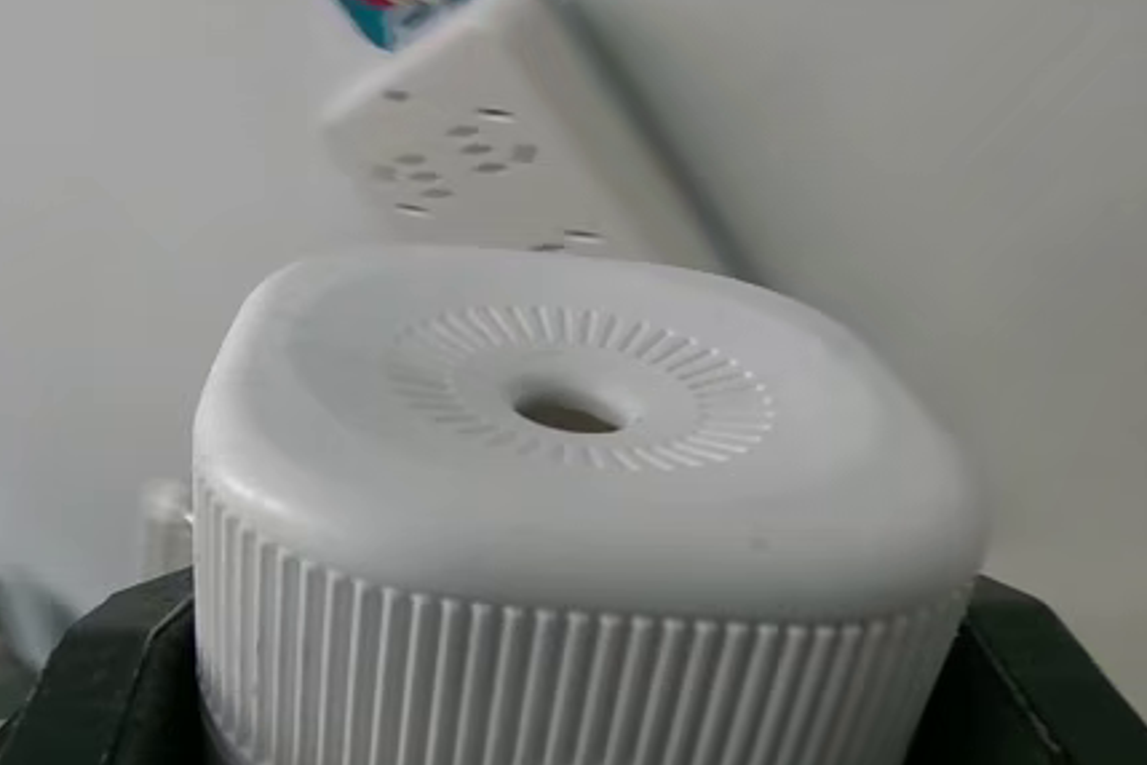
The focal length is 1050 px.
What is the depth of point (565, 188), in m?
0.300
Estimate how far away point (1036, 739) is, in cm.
6.7
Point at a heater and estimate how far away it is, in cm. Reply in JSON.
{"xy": [584, 560], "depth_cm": 6.1}
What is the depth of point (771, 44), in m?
0.272
